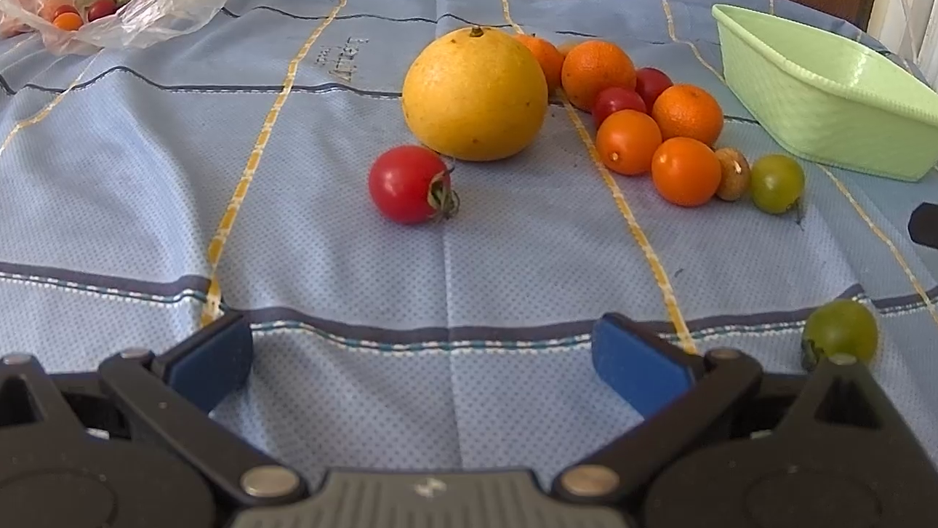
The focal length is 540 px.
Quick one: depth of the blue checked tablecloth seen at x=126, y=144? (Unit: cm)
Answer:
22.7 cm
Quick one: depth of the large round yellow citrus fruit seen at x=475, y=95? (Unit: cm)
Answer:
21.1 cm
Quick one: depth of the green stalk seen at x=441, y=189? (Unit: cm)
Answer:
18.6 cm
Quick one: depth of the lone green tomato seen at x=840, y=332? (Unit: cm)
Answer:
13.2 cm
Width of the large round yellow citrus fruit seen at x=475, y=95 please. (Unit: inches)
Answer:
2.4 in
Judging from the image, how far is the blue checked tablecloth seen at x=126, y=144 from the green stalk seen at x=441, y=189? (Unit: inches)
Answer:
6.1 in
